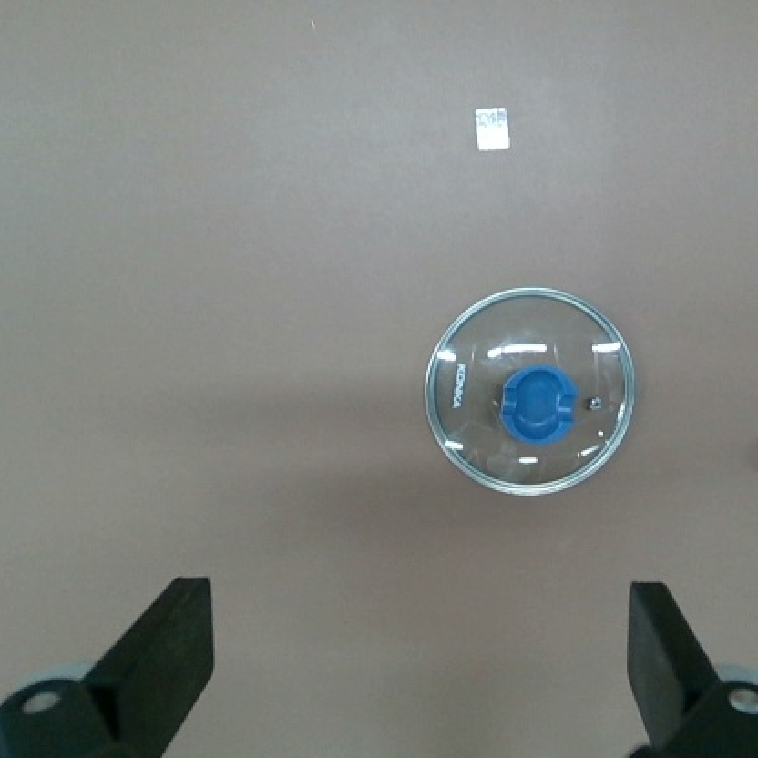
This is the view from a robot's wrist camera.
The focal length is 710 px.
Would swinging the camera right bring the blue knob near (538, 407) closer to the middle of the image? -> yes
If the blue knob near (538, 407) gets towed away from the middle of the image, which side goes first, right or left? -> right
